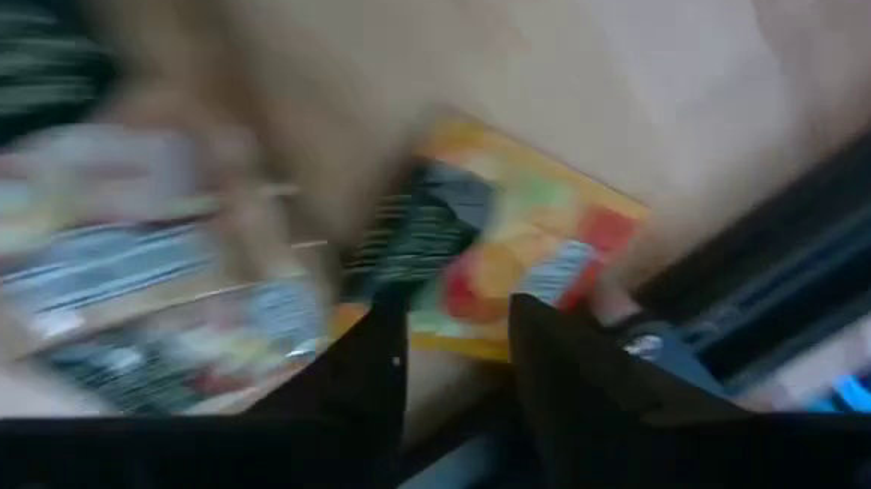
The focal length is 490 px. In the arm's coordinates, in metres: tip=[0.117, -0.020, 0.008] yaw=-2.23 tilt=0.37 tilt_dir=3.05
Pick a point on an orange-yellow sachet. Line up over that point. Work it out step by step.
Orange-yellow sachet: pixel (509, 261)
Where the gripper would land: (440, 255)
Gap right in the image: about 0.019 m
Gap up in the image: about -0.007 m
Image right, in the arm's axes = (cos(yaw), sin(yaw)) = (cos(-2.23), sin(-2.23)) = (-0.612, -0.790)
Image up, in the arm's axes = (-sin(yaw), cos(yaw)) = (0.790, -0.612)
Move = gap right * image right + gap up * image up = 0.019 * (-0.612, -0.790) + (-0.007) * (0.790, -0.612) = (-0.017, -0.011) m
New position = tip + move = (0.117, -0.020) + (-0.017, -0.011) = (0.100, -0.031) m
Distance to move = sqrt((-0.017)^2 + (-0.011)^2) = 0.02025 m
Lined up before moving (within 0.02 m)? 0.02025 >= 0.02, so no
